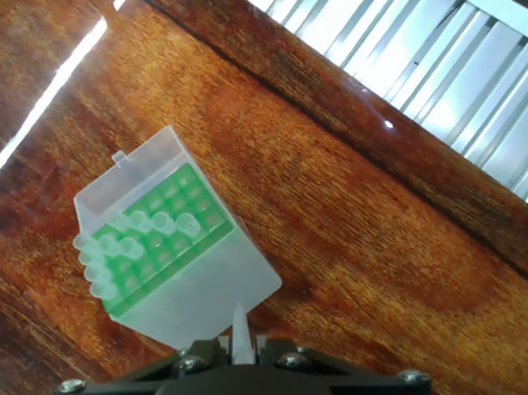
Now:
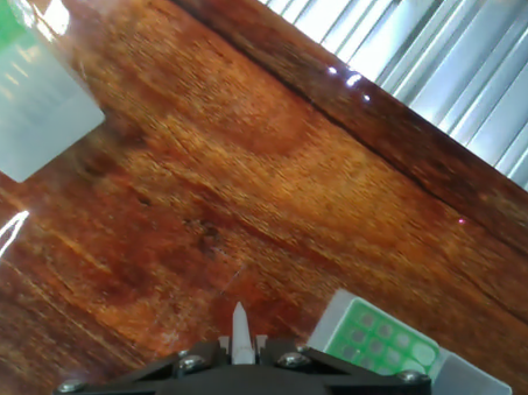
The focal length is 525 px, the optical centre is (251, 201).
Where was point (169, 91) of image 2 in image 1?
[338, 238]
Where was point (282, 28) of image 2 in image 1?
[465, 170]
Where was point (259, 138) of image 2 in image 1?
[439, 292]
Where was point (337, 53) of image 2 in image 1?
[526, 197]
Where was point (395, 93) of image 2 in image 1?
out of view
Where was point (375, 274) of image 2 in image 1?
out of view
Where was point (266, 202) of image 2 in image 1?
[448, 363]
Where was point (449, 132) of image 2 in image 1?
out of view
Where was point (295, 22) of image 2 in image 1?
[479, 163]
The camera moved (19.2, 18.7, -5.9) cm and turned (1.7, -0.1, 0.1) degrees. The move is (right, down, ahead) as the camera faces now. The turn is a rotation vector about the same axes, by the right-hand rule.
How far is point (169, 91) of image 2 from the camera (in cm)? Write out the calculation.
In image 1: (338, 238)
Lens distortion: small
Corrected for the turn = (338, 238) rotated by (-1.7, 0.1, -0.1) degrees = (339, 254)
Disparity in x = 339 − 169 = 170 px
Pixels from centre = 339 − 251 = 88 px
Depth = (focal length × move right − pixels from centre × move ahead) / disparity = (525 × 19.2 − 88 × (-5.9)) / 170 = (10080 − (-519.2)) / 170 = 10599.2 / 170 = 62.3 cm
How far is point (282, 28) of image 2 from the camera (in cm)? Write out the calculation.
In image 1: (465, 170)
Lens distortion: small
Corrected for the turn = (465, 170) rotated by (-1.7, 0.1, -0.1) degrees = (466, 185)
Disparity in x = 466 − 282 = 184 px
Pixels from centre = 466 − 251 = 215 px
Depth = (focal length × move right − pixels from centre × move ahead) / disparity = (525 × 19.2 − 215 × (-5.9)) / 184 = (10080 − (-1268.5)) / 184 = 11348.5 / 184 = 61.7 cm
